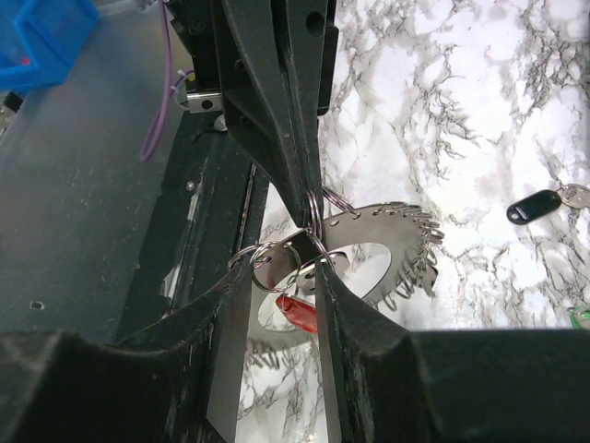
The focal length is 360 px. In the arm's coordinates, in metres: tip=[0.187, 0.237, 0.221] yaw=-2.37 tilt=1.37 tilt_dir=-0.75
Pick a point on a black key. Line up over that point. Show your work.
Black key: at (531, 208)
Spot straight below the gripper: (291, 281)
Error right in the picture ≈ 0.179 m
Error up in the picture ≈ 0.116 m
Picture right, in the arm's axes = (cos(yaw), sin(yaw)) = (cos(-2.37), sin(-2.37)) = (-0.717, -0.697)
Picture up, in the arm's axes = (-sin(yaw), cos(yaw)) = (0.697, -0.717)
Move = error right × picture right + error up × picture up = 0.179 × (-0.717, -0.697) + 0.116 × (0.697, -0.717) = (-0.047, -0.208) m
New position = tip + move = (0.187, 0.237) + (-0.047, -0.208) = (0.140, 0.029) m
Distance to move = √((-0.047)² + (-0.208)²) = 0.213 m
Lined up before moving (within 0.02 m)? 0.213 ≥ 0.02, so no
